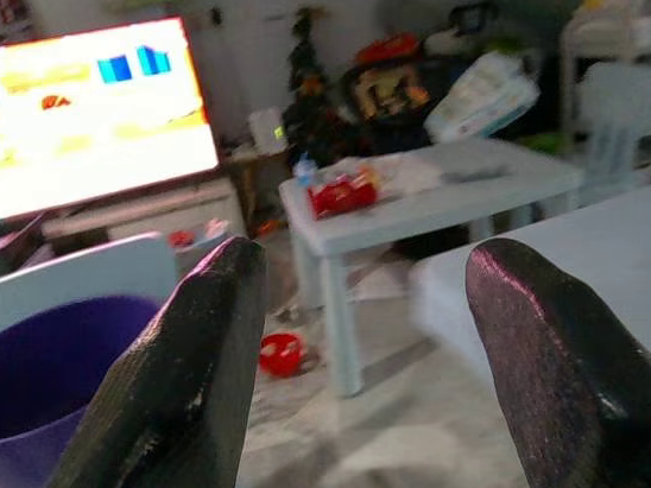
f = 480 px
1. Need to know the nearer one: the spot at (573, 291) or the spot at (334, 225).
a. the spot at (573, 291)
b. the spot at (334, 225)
a. the spot at (573, 291)
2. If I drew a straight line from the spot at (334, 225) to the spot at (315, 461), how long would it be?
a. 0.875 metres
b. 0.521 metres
b. 0.521 metres
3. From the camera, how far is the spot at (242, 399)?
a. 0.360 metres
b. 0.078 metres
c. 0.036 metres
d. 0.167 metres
b. 0.078 metres
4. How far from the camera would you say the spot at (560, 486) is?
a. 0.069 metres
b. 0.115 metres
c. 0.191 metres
a. 0.069 metres
